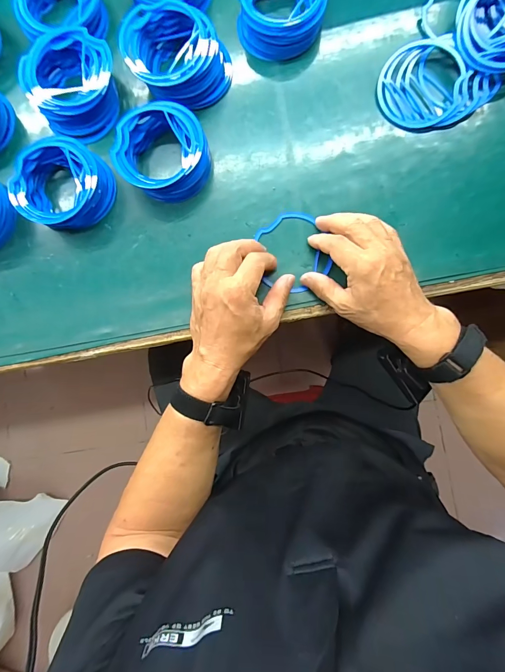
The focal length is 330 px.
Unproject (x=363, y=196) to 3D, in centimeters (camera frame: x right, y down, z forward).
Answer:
(12.9, -16.3, 38.2)

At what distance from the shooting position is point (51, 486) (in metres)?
1.203

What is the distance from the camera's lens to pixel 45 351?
39.0 cm

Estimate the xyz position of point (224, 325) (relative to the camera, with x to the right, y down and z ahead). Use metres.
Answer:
(-0.028, -0.010, 0.327)

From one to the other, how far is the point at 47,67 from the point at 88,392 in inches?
43.16

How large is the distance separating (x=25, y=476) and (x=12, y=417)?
0.714 feet

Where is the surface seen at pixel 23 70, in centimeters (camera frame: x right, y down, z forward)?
(-26.2, -30.4, 37.5)

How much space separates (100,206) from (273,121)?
230 mm

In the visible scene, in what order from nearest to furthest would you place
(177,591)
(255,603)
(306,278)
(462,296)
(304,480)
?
1. (255,603)
2. (177,591)
3. (304,480)
4. (306,278)
5. (462,296)

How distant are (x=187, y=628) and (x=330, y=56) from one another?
57.1 cm

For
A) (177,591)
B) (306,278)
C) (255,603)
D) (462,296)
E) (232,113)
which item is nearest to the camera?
(255,603)

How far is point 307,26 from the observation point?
1.278 ft

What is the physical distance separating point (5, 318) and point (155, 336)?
18.6 centimetres

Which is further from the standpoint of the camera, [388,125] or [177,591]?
[388,125]

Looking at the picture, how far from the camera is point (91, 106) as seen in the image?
1.279 feet

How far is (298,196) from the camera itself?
1.267ft

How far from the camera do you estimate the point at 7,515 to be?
1.038 meters

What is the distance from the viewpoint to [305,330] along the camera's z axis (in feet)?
3.769

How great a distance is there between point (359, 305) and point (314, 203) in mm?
140

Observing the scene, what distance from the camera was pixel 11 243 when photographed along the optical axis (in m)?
0.406

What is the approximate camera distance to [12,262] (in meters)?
0.401

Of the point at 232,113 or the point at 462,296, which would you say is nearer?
the point at 232,113

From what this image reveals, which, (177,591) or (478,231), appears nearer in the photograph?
(177,591)
